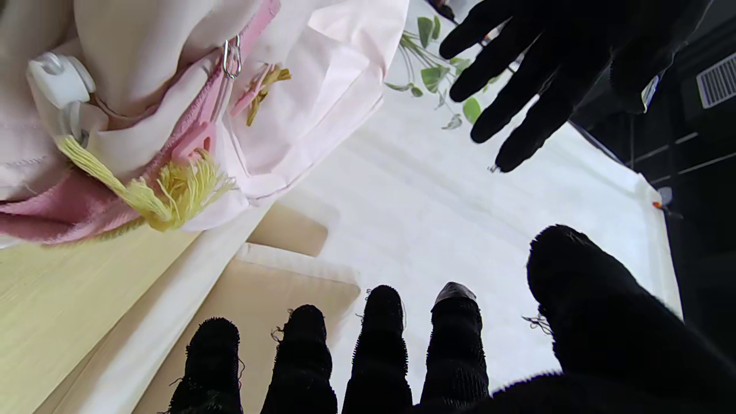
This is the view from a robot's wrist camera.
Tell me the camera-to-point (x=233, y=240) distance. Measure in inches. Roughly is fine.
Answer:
About 20in.
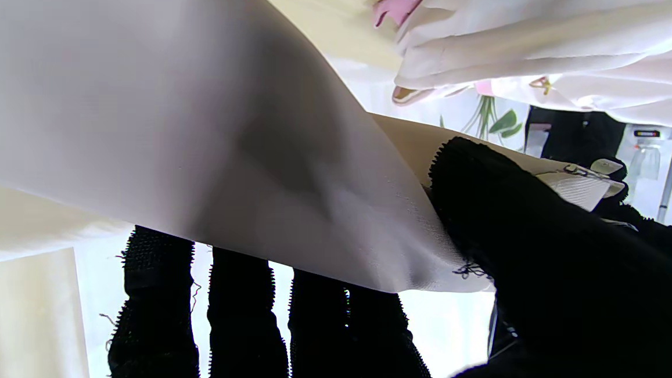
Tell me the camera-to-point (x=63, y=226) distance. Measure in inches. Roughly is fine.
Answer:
About 14in.
